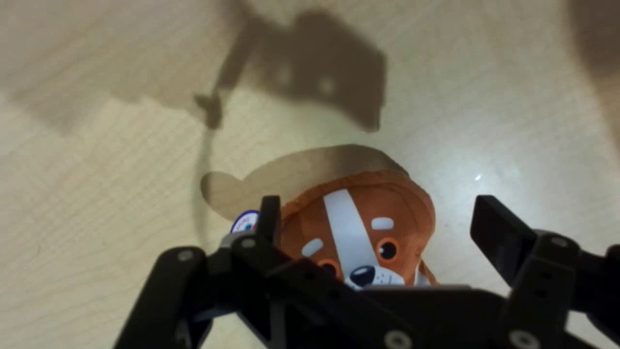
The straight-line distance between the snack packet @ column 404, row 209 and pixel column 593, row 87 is 0.138 meters.
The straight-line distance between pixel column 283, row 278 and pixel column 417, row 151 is 0.161 meters.
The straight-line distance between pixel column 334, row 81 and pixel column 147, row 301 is 0.163 meters.
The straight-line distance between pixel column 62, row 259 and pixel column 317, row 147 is 0.203 meters.
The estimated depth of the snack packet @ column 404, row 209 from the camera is 0.199 meters.
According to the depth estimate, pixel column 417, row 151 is 0.228 meters from the camera.
